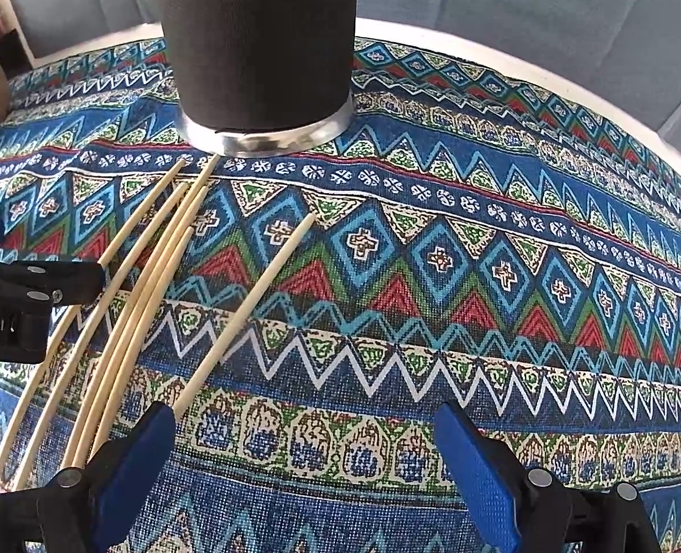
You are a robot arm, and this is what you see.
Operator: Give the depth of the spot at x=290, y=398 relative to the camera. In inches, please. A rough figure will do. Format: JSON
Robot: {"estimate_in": 5}
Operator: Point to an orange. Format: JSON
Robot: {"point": null}
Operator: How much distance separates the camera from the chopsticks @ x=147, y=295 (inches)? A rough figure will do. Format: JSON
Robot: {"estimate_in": 5}
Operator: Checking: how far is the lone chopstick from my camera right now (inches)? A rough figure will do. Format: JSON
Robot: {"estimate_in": 5}
